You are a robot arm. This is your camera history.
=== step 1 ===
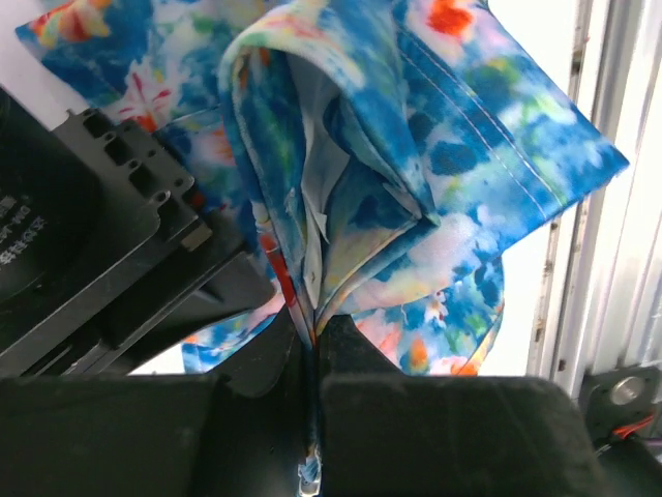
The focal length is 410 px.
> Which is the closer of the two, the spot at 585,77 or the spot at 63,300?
The spot at 63,300
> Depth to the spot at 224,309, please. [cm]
17.4 centimetres
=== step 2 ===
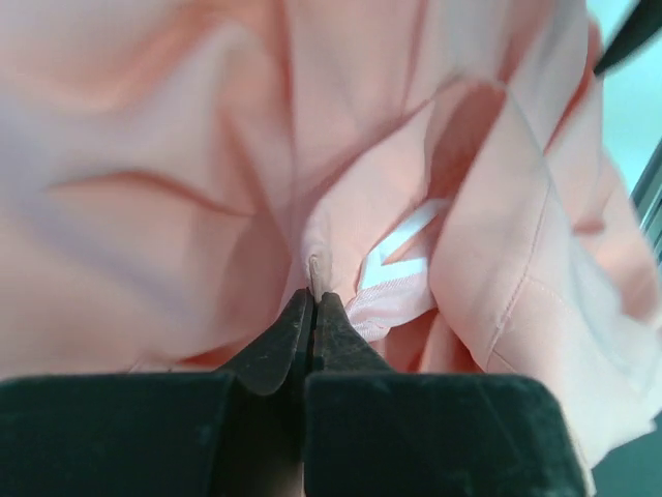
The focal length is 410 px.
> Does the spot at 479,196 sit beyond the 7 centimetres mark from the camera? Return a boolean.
True
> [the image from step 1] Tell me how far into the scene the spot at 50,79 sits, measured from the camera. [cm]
17.3 centimetres
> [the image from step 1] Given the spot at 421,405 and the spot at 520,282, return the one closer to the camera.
The spot at 421,405
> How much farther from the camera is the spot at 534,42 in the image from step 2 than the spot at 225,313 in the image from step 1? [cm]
4.6 centimetres
